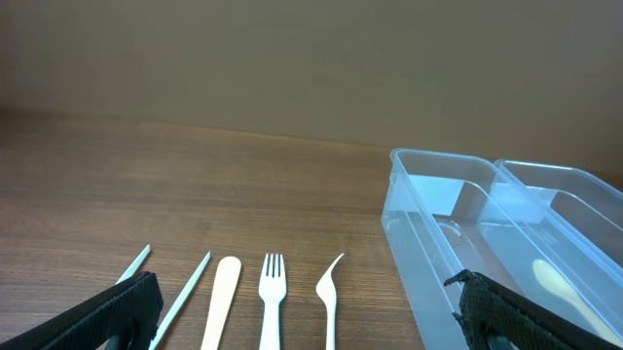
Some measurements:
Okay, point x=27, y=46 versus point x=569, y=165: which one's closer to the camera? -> point x=27, y=46
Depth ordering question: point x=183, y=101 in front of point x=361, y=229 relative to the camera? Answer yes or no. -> no
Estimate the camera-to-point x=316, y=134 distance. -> 0.627 m
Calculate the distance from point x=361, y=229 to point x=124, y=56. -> 0.497 m
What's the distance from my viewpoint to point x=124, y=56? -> 0.542 m
